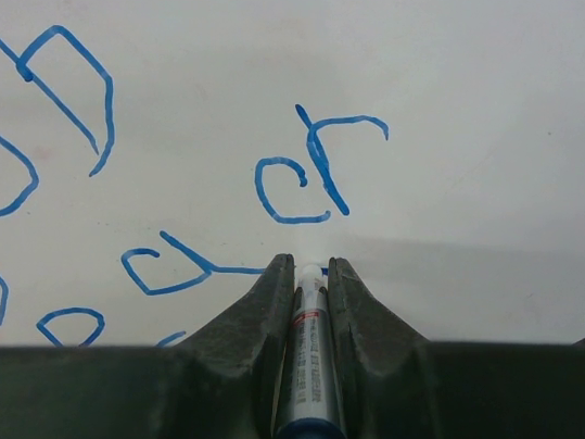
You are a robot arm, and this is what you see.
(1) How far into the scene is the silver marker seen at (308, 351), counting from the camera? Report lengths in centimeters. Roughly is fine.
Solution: 9 centimetres.
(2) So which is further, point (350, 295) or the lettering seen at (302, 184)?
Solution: The lettering seen at (302, 184).
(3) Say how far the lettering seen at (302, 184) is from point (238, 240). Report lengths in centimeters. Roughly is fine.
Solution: 3 centimetres.
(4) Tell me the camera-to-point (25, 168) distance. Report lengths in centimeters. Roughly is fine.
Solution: 17 centimetres.
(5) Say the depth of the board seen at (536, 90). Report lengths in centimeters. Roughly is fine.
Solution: 16 centimetres.
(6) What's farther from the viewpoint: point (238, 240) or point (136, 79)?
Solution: Point (238, 240).
